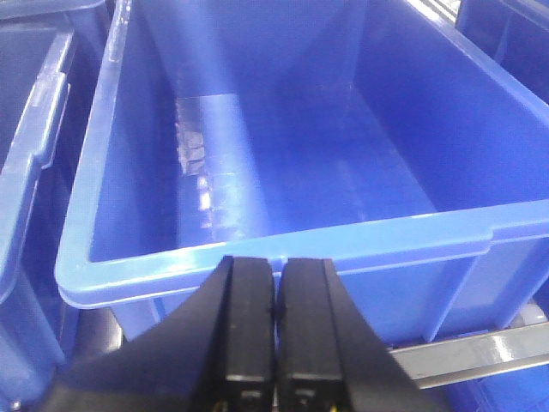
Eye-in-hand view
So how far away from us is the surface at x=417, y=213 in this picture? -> 18.8 in
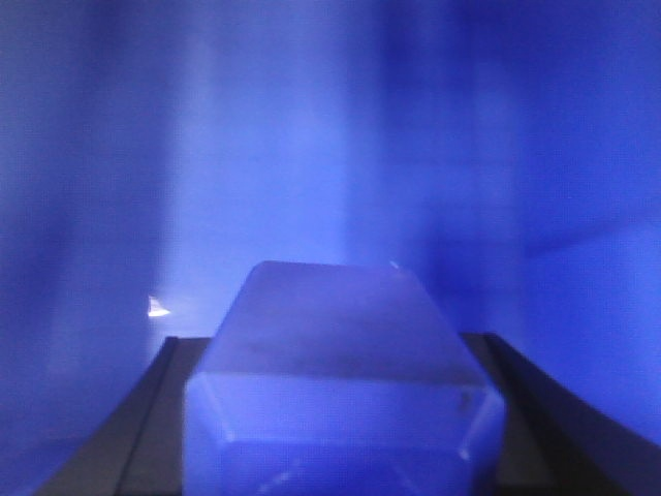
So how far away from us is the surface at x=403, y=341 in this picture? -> 3.3 in
